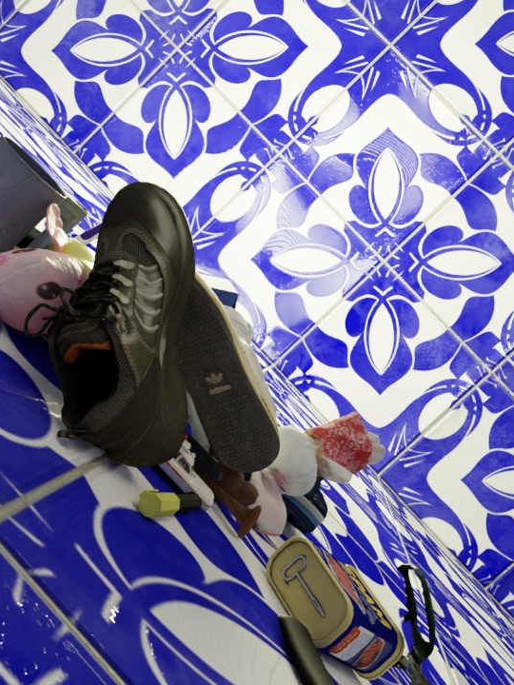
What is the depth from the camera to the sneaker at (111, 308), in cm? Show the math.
Edge pixels: (136, 182), (123, 464)
Real size parallel to the image plane ~ 22.3 cm
Apparent size = sqrt((136 - 123)**2 + (464 - 182)**2) = 282 px
Focal length ~ 870 px
Distance = focal length * real size / apparent size = 870 * 22.3 / 282 = 68.8 cm
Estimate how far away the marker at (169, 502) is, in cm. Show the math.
Edge pixels: (137, 502), (201, 506)
Real size parallel to the image plane ~ 5.2 cm
Apparent size = sqrt((201 - 137)**2 + (506 - 502)**2) = 64 px
Distance = focal length * real size / apparent size = 870 * 5.2 / 64 = 70.7 cm
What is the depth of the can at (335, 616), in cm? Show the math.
Edge pixels: (282, 543), (388, 670)
Real size parallel to the image plane ~ 15.1 cm
Apparent size = sqrt((388 - 282)**2 + (670 - 543)**2) = 165 px
Distance = focal length * real size / apparent size = 870 * 15.1 / 165 = 79.6 cm
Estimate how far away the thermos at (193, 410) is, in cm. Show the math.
Edge pixels: (233, 309), (199, 444)
Real size parallel to the image plane ~ 15.8 cm
Apparent size = sqrt((233 - 199)**2 + (444 - 309)**2) = 139 px
Distance = focal length * real size / apparent size = 870 * 15.8 / 139 = 98.9 cm
